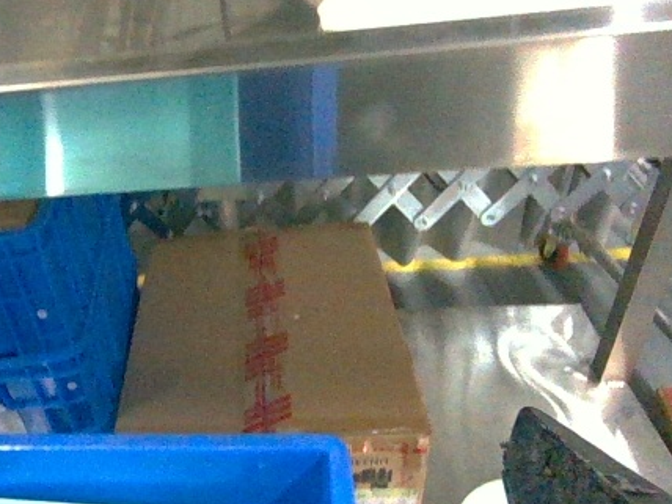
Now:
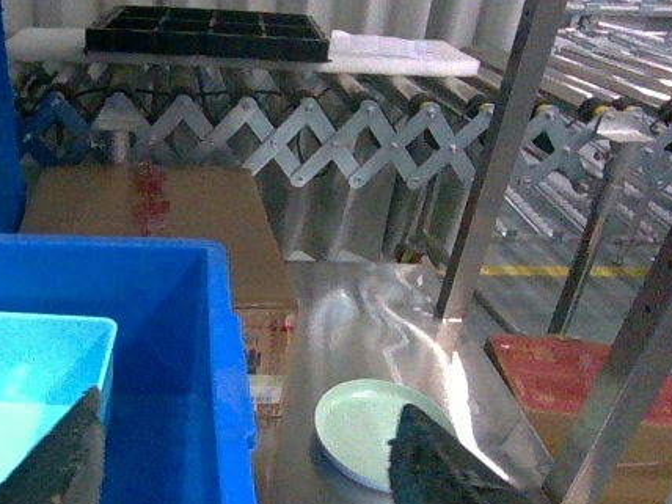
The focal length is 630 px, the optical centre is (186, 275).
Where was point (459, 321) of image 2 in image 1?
[621, 384]
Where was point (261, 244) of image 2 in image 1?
[385, 333]
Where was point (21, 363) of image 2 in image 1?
out of view
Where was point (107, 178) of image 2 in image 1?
[218, 253]
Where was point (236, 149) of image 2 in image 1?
[351, 199]
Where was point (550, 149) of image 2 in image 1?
out of view
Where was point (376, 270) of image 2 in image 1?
[516, 316]
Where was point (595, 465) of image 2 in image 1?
out of view
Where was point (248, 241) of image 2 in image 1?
[371, 329]
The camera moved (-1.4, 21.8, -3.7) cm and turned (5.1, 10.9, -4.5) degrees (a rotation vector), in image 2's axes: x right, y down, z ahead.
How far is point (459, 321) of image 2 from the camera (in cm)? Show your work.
Same point in image 1: (621, 384)
Lens distortion: small
With the camera's turn undone = (621, 384) rotated by (-5.1, -10.9, 4.5) degrees = (459, 456)
Disparity in y = 456 − 321 = 135 px
Pixels from centre = 456 − 275 = 181 px
Depth = (focal length × move down − pixels from centre × move ahead) / disparity = (630 × 21.8 − 181 × (-3.7)) / 135 = (13734 − (-669.7)) / 135 = 14403.7 / 135 = 106.7 cm
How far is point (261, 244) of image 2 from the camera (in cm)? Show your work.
Same point in image 1: (385, 333)
Lens distortion: small
With the camera's turn undone = (385, 333) rotated by (-5.1, -10.9, 4.5) degrees = (254, 397)
Disparity in y = 397 − 244 = 153 px
Pixels from centre = 397 − 275 = 122 px
Depth = (focal length × move down − pixels from centre × move ahead) / disparity = (630 × 21.8 − 122 × (-3.7)) / 153 = (13734 − (-451.4)) / 153 = 14185.4 / 153 = 92.7 cm
